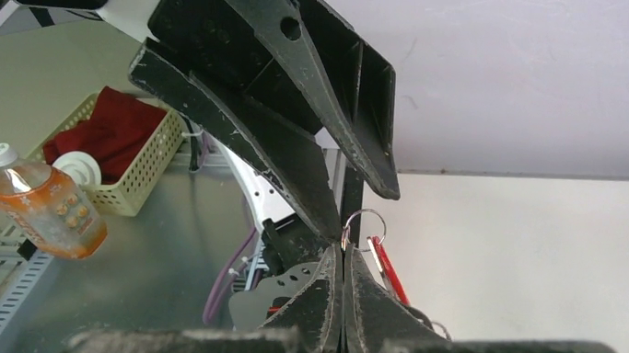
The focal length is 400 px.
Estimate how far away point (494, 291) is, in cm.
58.1
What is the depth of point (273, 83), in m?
0.201
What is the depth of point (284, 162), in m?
0.189
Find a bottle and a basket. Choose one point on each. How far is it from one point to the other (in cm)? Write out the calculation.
Bottle: pixel (39, 197), depth ≈ 53.9 cm
Basket: pixel (118, 198), depth ≈ 65.7 cm
Offset across the image ≈ 4.2 cm
Depth offset = 65.7 - 53.9 = 11.8 cm
Straight-line distance = √(offset across the image² + depth offset²) = √(4.2² + 11.8²) = 12.5 cm
